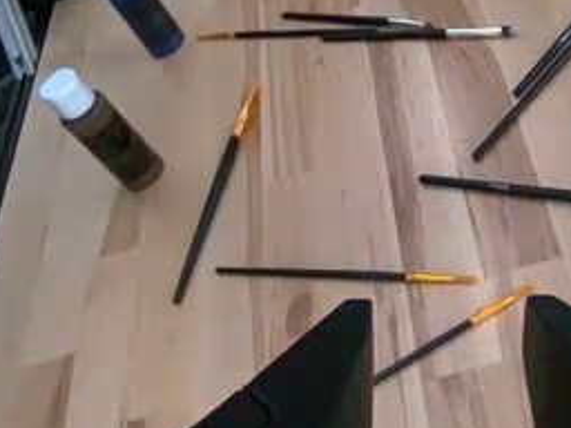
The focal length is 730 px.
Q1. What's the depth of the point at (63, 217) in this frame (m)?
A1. 0.567 m

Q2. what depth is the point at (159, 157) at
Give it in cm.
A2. 56.0 cm

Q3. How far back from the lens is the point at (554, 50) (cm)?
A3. 45.0 cm

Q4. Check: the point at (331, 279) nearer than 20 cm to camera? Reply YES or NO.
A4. NO

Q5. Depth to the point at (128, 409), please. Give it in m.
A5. 0.442 m

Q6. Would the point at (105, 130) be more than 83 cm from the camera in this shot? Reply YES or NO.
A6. NO

